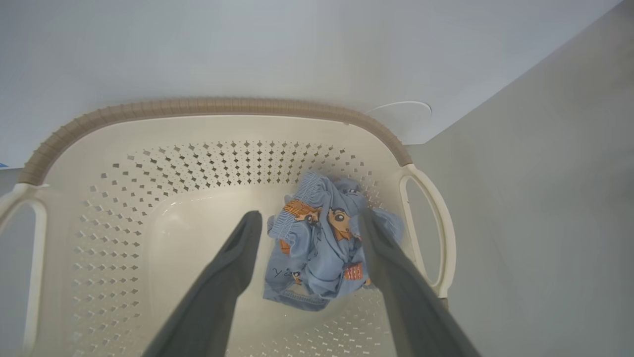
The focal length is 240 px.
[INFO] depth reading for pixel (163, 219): 28 cm
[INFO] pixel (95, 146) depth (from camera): 17 cm
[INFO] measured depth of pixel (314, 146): 25 cm
